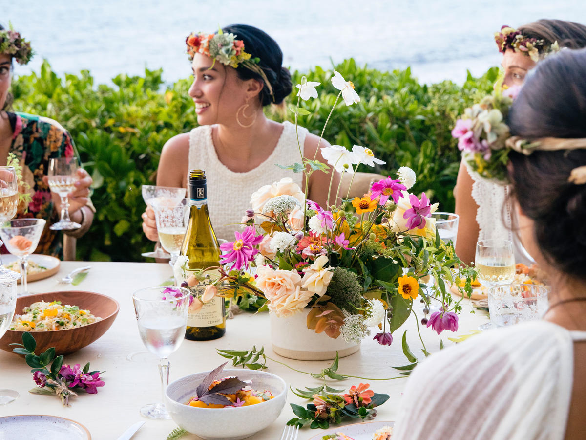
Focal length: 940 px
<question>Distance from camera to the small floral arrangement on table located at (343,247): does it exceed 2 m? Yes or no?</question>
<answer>No</answer>
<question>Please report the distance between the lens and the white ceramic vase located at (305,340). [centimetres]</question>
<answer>143.8 cm</answer>
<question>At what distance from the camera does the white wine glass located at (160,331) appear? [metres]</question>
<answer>1.275 m</answer>
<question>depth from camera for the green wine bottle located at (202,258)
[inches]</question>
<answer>65.5 in</answer>
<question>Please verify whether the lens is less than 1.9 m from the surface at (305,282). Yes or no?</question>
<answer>Yes</answer>
